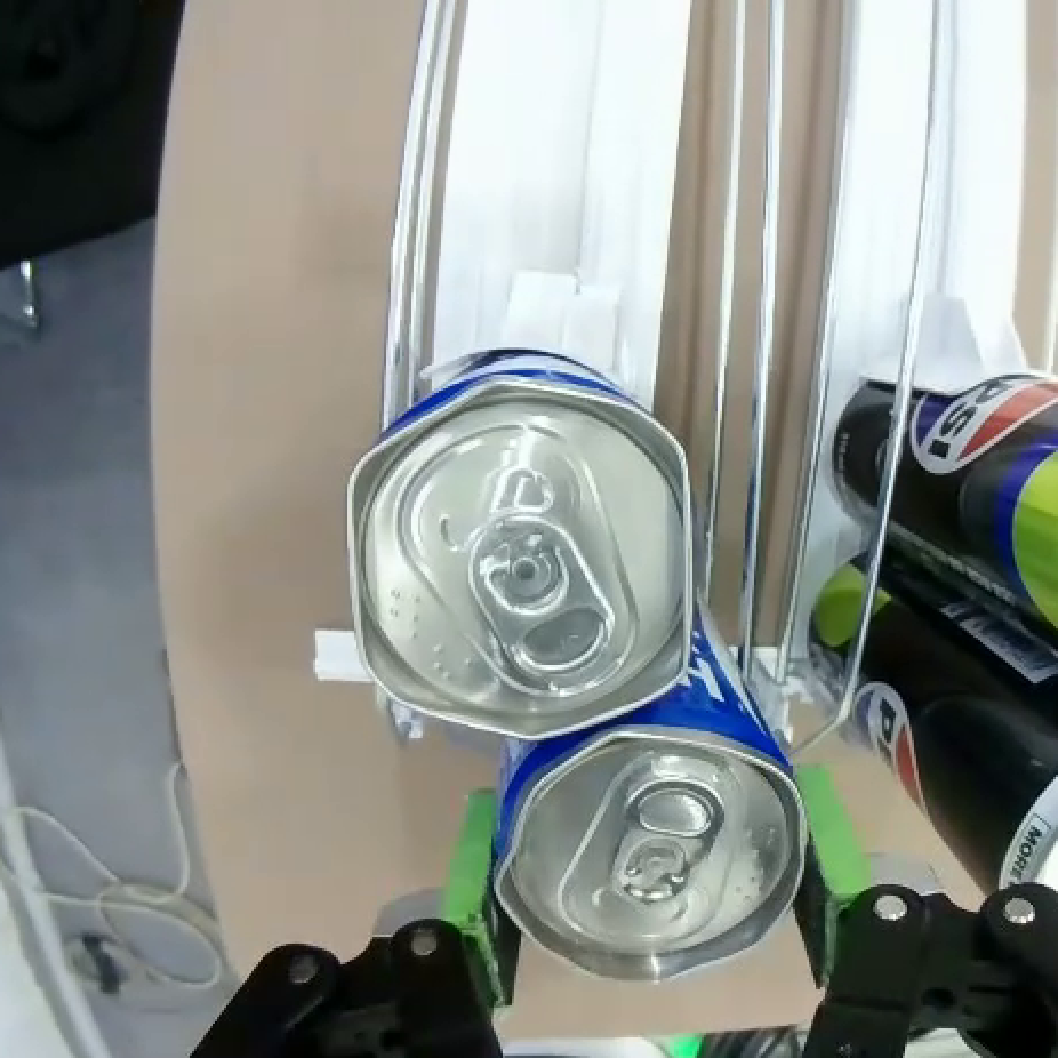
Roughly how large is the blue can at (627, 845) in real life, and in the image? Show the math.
True size ≈ 4.8 cm
Endpoints: (515, 920), (780, 745)
Size in pixels = √((780 - 515)² + (920 - 745)²) = 318 px
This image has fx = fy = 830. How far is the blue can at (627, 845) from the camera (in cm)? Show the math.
Depth = focal length · true size / size in pixels = 830 · 4.8 / 318 = 12.5 cm
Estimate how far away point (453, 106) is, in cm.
21.3
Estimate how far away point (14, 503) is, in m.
1.068
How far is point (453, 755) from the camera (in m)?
0.274
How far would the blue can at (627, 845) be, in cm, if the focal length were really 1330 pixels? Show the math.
Depth = focal length · true size / size in pixels = 1330 · 4.8 / 318 = 20.1 cm
